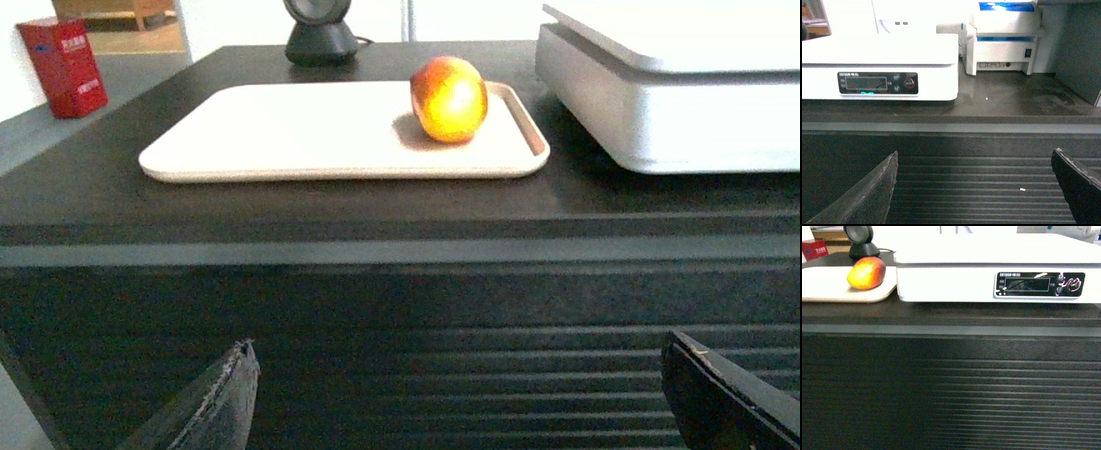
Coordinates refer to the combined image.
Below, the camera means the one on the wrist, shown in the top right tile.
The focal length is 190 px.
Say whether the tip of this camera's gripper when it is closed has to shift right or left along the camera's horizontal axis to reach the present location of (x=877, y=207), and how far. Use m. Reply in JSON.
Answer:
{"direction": "left", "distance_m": 0.041}

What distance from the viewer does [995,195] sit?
0.400m

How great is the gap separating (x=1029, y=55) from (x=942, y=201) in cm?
39.7

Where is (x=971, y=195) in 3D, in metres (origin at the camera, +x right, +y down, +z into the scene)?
(0.037, 0.168, 0.398)

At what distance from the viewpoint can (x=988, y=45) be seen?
0.443 m

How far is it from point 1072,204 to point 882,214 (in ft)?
0.281

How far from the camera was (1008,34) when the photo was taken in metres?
0.433

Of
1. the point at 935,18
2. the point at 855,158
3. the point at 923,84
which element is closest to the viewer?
the point at 923,84

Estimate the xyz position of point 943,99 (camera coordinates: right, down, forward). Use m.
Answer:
(-0.018, -0.029, 0.317)

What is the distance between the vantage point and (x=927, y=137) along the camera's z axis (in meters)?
0.330

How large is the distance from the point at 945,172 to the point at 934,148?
2.40 inches

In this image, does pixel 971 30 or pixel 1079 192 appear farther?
pixel 971 30

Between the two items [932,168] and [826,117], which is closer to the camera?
[826,117]

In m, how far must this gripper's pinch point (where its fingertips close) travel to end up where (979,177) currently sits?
0.296

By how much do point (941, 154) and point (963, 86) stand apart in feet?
0.540

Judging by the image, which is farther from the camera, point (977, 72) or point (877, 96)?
point (977, 72)

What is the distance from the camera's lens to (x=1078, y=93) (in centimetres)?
38.4

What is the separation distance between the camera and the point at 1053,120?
31.5 cm

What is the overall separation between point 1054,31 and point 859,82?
434 millimetres

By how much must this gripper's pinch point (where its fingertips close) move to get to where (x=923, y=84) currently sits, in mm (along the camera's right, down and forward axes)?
(-59, -74, 200)

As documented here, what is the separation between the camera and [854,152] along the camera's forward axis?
345 millimetres

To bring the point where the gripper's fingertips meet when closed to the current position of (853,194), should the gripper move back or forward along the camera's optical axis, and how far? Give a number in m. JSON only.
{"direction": "back", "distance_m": 0.030}

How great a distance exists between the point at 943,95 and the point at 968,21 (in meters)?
0.237

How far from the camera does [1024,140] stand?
13.22 inches

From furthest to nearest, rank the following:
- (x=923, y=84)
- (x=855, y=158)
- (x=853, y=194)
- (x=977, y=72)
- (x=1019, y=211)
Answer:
(x=977, y=72) → (x=1019, y=211) → (x=855, y=158) → (x=923, y=84) → (x=853, y=194)

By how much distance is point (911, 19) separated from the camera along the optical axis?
56.1 cm

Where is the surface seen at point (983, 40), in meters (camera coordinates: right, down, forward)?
(0.068, -0.179, 0.442)
